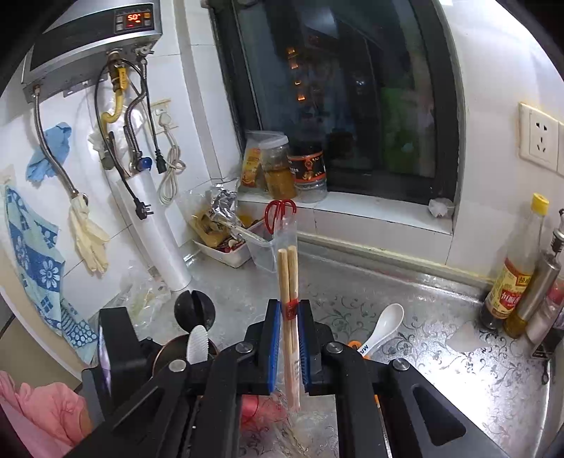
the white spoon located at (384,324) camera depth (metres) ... 0.315
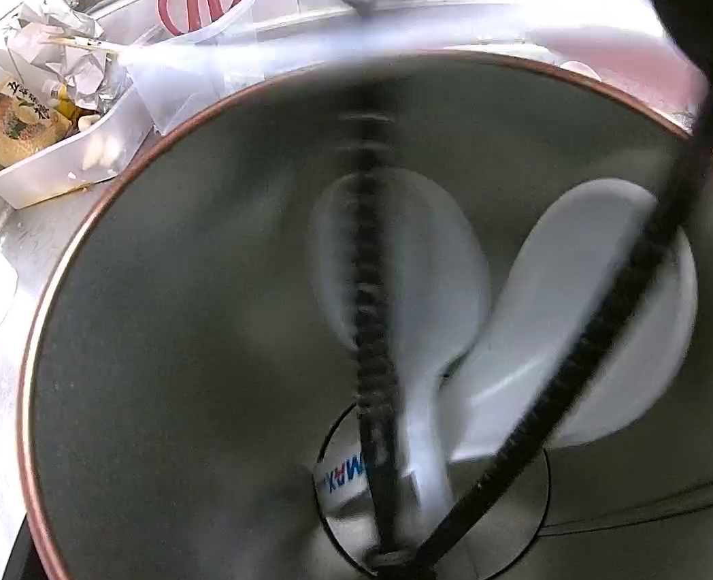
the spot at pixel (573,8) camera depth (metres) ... 0.301
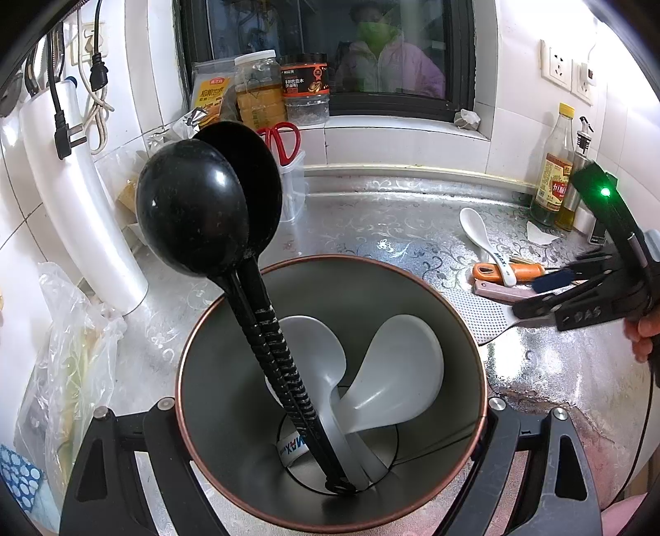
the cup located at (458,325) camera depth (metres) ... 0.091
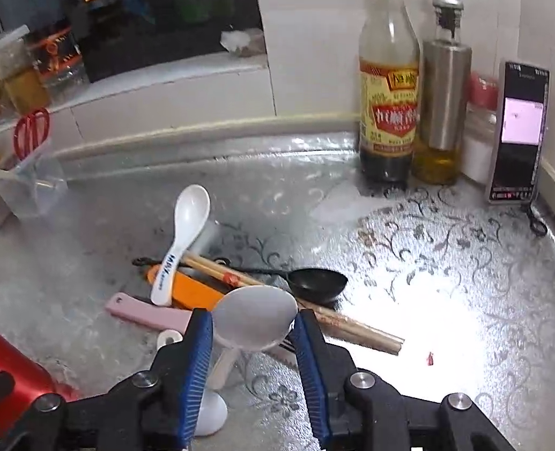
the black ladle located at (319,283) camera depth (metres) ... 0.249
